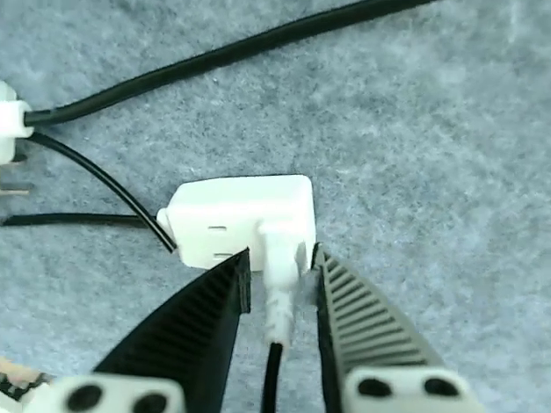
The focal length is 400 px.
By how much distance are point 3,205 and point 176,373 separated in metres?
0.129

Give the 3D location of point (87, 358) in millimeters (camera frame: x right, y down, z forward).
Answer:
(-101, 81, 214)

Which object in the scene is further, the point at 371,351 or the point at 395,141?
the point at 395,141

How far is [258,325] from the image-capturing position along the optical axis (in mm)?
182

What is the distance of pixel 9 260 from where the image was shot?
0.598ft

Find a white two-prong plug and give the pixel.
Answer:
[283,260]

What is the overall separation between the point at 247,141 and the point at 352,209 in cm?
4.5

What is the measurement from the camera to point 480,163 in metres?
0.127

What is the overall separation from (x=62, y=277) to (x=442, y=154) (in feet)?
0.552

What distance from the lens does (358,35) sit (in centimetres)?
11.2

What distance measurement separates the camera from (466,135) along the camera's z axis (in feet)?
0.404

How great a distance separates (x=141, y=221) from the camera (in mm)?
154

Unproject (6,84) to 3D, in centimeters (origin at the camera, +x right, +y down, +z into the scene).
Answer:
(-9.0, -4.1, 13.3)

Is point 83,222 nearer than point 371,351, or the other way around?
point 371,351

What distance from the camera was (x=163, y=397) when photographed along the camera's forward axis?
0.236 ft

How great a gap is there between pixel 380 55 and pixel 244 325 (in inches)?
5.04

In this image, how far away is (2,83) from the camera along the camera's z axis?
0.130m

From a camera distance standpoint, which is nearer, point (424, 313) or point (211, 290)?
point (211, 290)

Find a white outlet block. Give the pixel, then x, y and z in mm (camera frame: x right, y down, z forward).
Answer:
(235, 220), at (-13, 5, 131)
